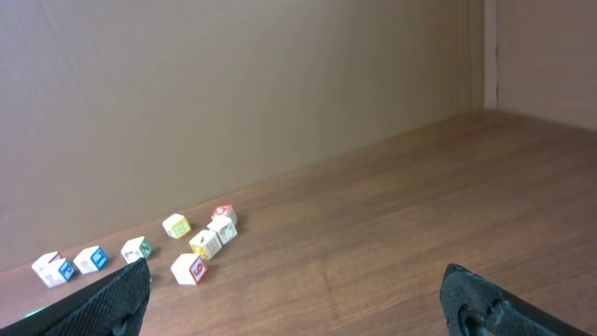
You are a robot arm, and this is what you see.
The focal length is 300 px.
Of the two, pixel (67, 195) and pixel (449, 298), which is closest to the camera?
Pixel (449, 298)
How far away does pixel (409, 180) sit from the point where this was shot?
About 0.489 m
What's the depth of pixel (189, 296) in this frame?
About 0.388 m
Give me the range from the camera to pixel (298, 133).
About 0.628 m
What distance separates pixel (534, 82) from the camera?
About 0.558 m
Depth to pixel (184, 112), please.
About 0.568 m
